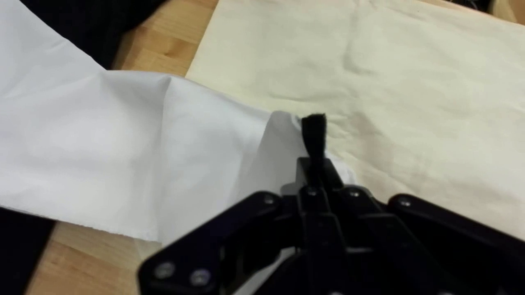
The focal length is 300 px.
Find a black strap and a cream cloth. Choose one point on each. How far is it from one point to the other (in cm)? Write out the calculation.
Black strap: pixel (314, 133), depth: about 15.4 cm
Cream cloth: pixel (410, 82), depth: about 32.4 cm
Gap in the image plane: about 14.6 cm
Depth gap = 32.4 - 15.4 = 17.0 cm
Total distance = sqrt(gap in the image plane^2 + depth gap^2) = sqrt(14.6^2 + 17.0^2) = 22.4 cm
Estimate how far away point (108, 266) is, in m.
0.26
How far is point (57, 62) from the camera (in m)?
0.32
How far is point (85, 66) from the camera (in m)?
0.32
